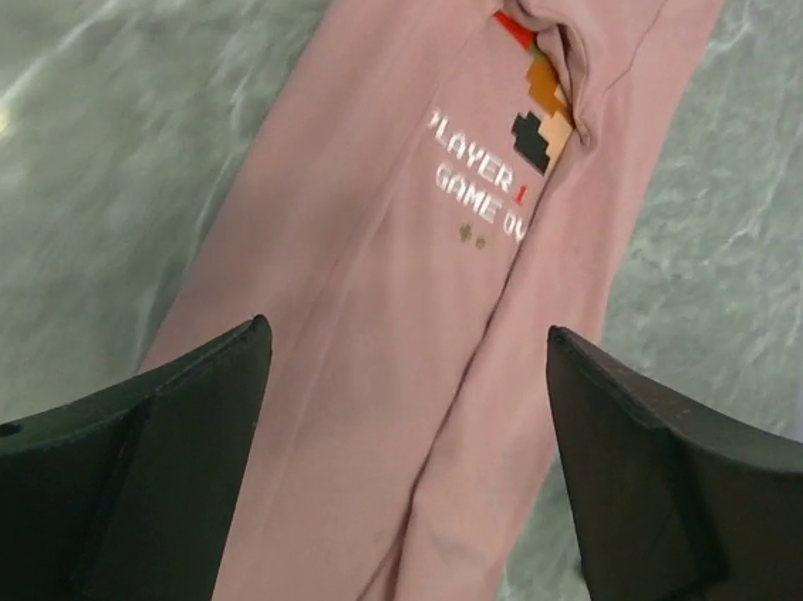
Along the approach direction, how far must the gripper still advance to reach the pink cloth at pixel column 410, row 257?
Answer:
4.8 in.
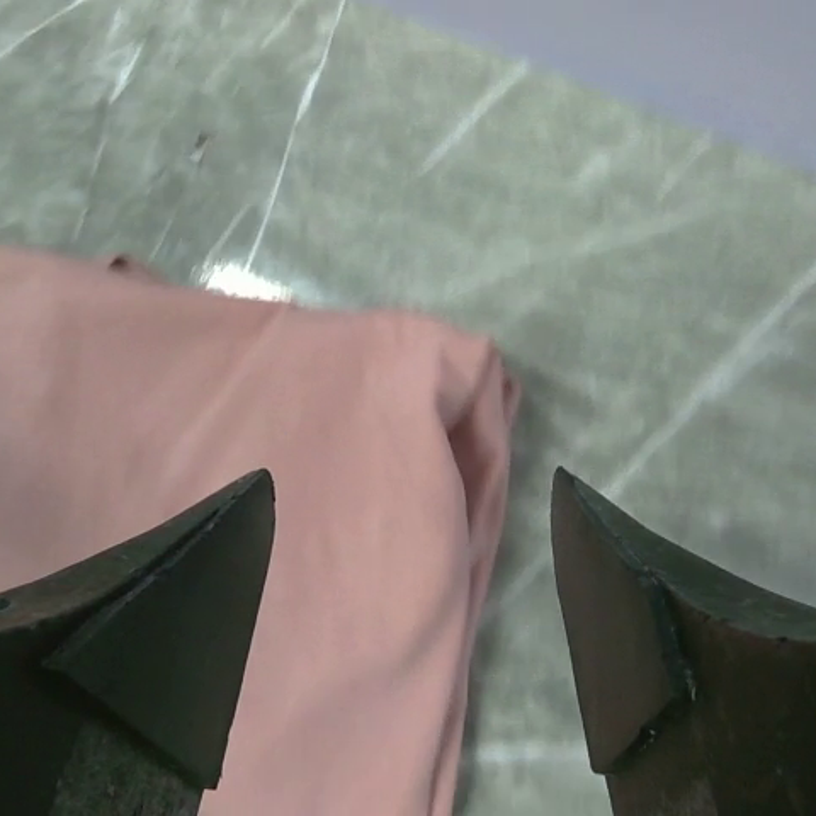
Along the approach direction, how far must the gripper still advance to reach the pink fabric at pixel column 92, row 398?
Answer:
4.8 in.
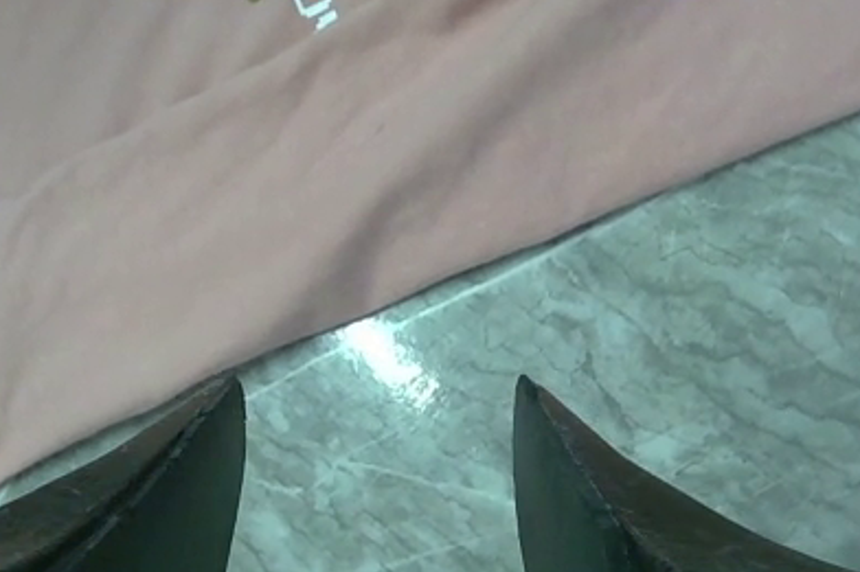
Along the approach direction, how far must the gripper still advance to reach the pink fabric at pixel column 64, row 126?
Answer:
7.7 in.
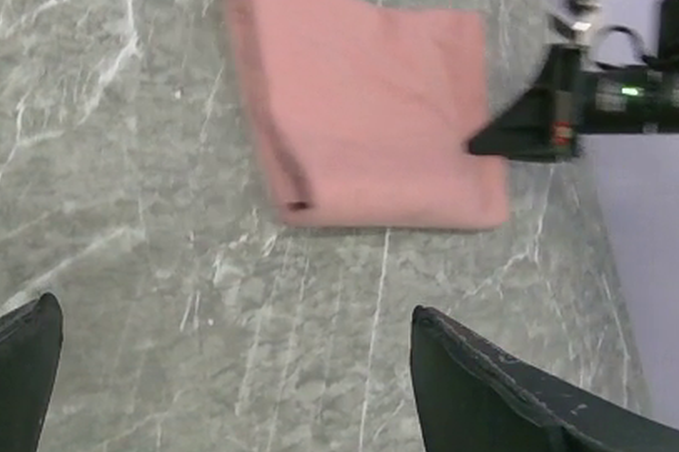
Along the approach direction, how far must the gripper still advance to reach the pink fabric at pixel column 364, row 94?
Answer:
14.3 in.
